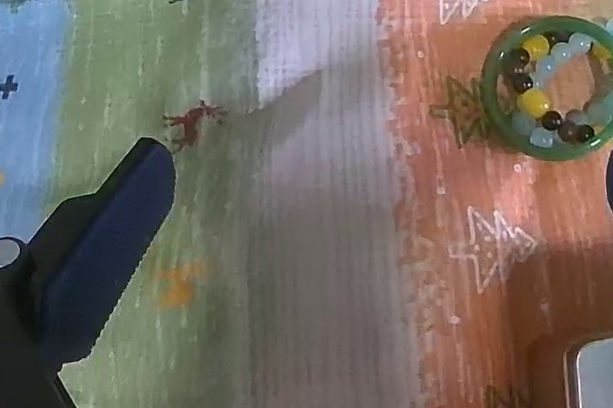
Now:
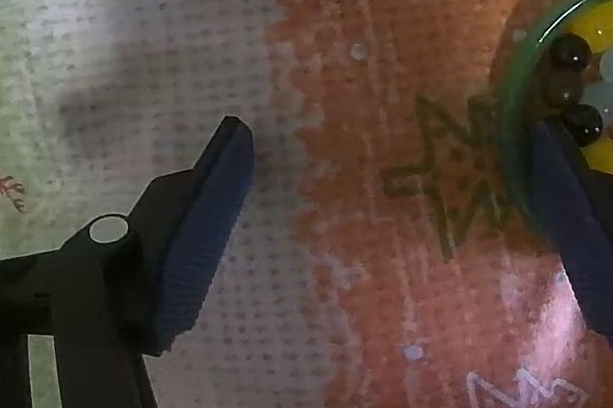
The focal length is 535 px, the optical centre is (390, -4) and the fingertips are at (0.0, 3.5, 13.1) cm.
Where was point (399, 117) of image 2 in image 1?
[438, 83]
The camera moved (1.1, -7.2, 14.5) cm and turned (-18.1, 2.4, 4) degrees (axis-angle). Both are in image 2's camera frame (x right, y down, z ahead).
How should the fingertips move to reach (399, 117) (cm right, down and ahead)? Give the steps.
Match in image 1: (438, 83)
Lens distortion: small
Corrected for the turn = (438, 83) rotated by (18.1, -2.4, -4) degrees = (415, -90)
Shift in y = -90 − 117 = -207 px
Pixels from centre = -90 − (-4) = -86 px
Depth = (focal length × move down − pixels from centre × move ahead) ÷ shift = (535 × (-7.2) − (-86) × 14.5) ÷ (-207) = (-3852 − (-1247)) ÷ (-207) = -2605 ÷ (-207) = 12.6 cm
Right of the camera = (x − centre x) × depth ÷ focal length = (399 − 390) × 12.6 ÷ 535 = 0.2 cm
Down from the camera = (y − centre y) × depth ÷ focal length = (117 − (-4)) × 12.6 ÷ 535 = 2.8 cm
From the fingertips = (right, down, depth) − fingertips = (0.2, 2.8, 12.6) − (0.0, 3.5, 13.1) = (0.2, -0.7, -0.5) cm
Would the fingertips close on that exact spot? yes
